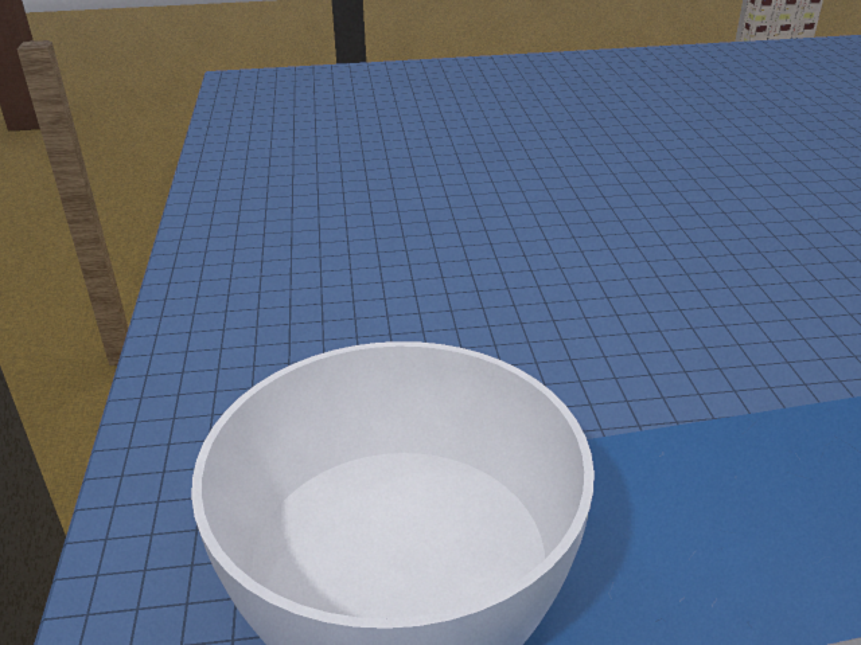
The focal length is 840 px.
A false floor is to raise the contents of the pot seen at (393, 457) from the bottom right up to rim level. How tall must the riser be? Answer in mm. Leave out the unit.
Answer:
47
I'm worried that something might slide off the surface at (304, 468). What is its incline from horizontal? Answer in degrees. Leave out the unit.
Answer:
73
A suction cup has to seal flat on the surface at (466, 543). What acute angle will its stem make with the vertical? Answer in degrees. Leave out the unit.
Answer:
0
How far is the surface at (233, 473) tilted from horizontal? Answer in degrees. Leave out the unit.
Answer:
80
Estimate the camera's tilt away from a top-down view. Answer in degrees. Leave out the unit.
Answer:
55
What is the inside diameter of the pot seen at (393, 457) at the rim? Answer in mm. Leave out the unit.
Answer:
120
